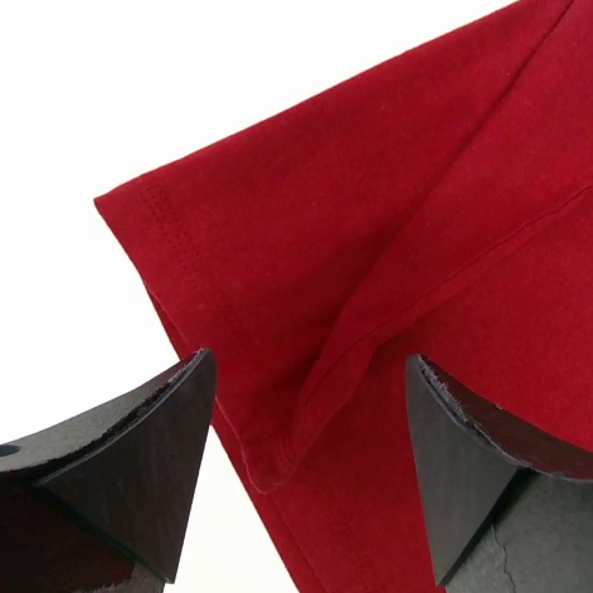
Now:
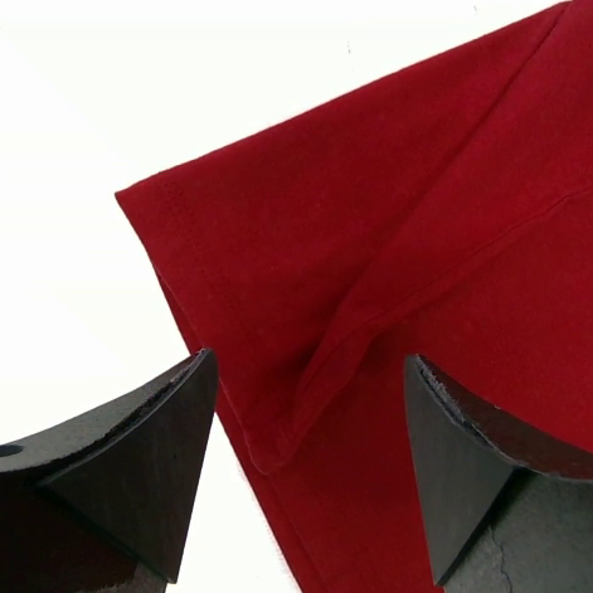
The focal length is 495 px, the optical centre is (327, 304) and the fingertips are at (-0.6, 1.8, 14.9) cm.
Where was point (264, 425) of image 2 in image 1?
[263, 441]
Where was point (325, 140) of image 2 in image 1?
[321, 134]
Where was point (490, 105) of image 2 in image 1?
[502, 90]
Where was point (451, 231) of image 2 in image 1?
[460, 229]
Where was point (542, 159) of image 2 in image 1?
[559, 148]
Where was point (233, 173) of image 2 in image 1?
[221, 173]
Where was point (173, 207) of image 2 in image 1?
[157, 212]
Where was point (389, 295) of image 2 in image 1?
[394, 300]
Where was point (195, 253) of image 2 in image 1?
[183, 261]
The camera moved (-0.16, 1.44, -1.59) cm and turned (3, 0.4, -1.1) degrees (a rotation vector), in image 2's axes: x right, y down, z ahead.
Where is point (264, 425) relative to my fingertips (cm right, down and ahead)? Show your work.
Same point in image 1: (263, 441)
Lens distortion: small
With the camera's turn undone = (263, 441) rotated by (-3, -0.4, 1.1) degrees = (256, 468)
Parallax in y = 468 - 425 = 43 px
Pixels from centre = 468 - 304 = 164 px
Depth = (focal length × move down - pixels from centre × move ahead) / parallax = (495 × 1.44 - 164 × (-1.59)) / 43 = (712.8 - (-260.76)) / 43 = 973.56 / 43 = 22.6 cm
Right of the camera = (x - centre x) × depth / focal length = (264 - 327) × 22.6 / 495 = -2.9 cm
Down from the camera = (y - centre y) × depth / focal length = (425 - 304) × 22.6 / 495 = 5.5 cm
From the fingertips = (right, down, depth) - fingertips = (-2.9, 5.5, 22.6) - (-0.6, 1.8, 14.9) = (-2.3, 3.7, 7.7) cm
Would the fingertips close on that exact spot? no
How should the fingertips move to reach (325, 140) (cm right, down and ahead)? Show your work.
Same point in image 1: (321, 134)
Lens distortion: small
With the camera's turn undone = (321, 134) rotated by (-3, -0.4, 1.1) degrees = (321, 162)
Parallax in y = 162 - 140 = 22 px
Pixels from centre = 162 - 304 = -142 px
Depth = (focal length × move down - pixels from centre × move ahead) / parallax = (495 × 1.44 - (-142) × (-1.59)) / 22 = (712.8 - 225.78) / 22 = 487.02 / 22 = 22.1 cm
Right of the camera = (x - centre x) × depth / focal length = (325 - 327) × 22.1 / 495 = -0.1 cm
Down from the camera = (y - centre y) × depth / focal length = (140 - 304) × 22.1 / 495 = -7.3 cm
From the fingertips = (right, down, depth) - fingertips = (-0.1, -7.3, 22.1) - (-0.6, 1.8, 14.9) = (0.5, -9.1, 7.2) cm
Would the fingertips close on that exact spot? no
